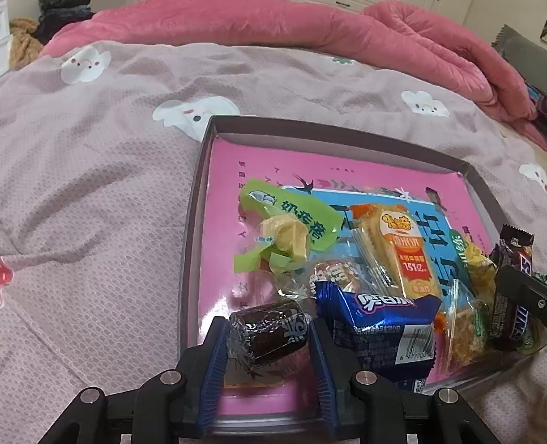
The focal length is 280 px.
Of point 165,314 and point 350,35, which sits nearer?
point 165,314

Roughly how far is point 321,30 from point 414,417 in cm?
69.9

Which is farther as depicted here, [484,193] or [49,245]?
[484,193]

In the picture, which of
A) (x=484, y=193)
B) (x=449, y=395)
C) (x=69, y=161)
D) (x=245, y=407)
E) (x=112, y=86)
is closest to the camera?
(x=449, y=395)

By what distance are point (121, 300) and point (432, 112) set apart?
0.51m

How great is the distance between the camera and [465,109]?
0.40 m

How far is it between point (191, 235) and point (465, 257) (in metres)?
0.20

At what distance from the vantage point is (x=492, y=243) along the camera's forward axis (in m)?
0.23

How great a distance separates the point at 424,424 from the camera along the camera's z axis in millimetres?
56

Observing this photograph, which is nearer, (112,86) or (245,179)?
(245,179)

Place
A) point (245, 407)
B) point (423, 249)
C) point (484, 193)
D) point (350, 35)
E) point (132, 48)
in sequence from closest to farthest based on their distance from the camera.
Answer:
point (245, 407) → point (423, 249) → point (484, 193) → point (132, 48) → point (350, 35)

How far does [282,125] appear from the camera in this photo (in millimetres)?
238

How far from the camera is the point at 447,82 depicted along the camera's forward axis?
0.59m

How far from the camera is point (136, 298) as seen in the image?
0.463 feet

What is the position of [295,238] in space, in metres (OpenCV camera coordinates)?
(0.012, 0.009, 0.154)

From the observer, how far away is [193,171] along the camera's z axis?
0.20m

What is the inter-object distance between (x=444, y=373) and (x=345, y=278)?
0.10m

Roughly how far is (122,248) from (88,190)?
0.07 meters

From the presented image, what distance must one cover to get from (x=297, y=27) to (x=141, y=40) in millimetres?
334

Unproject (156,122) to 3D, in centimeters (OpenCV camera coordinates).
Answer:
(-11.6, -10.3, 24.7)

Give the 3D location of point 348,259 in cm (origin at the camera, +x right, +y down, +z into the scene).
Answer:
(4.8, 2.4, 17.3)

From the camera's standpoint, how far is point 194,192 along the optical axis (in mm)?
162

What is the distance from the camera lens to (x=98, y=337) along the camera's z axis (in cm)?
11.9
